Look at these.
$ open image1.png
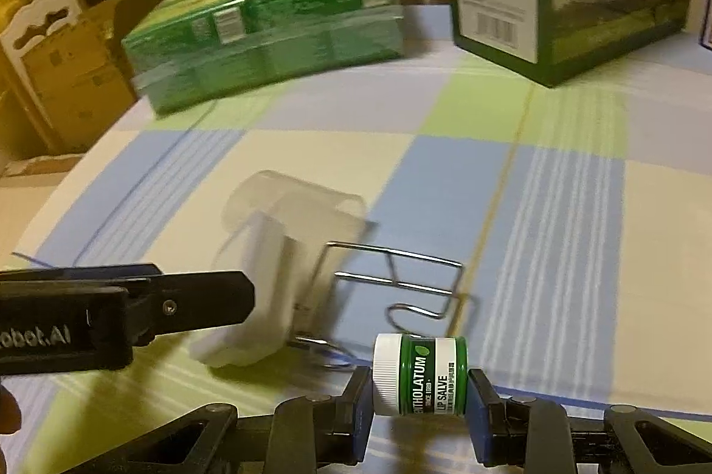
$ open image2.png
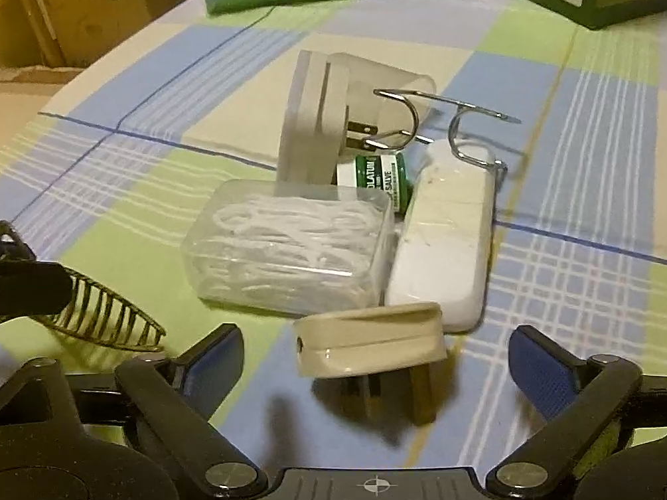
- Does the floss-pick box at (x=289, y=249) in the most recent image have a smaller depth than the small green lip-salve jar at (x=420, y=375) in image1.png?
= No.
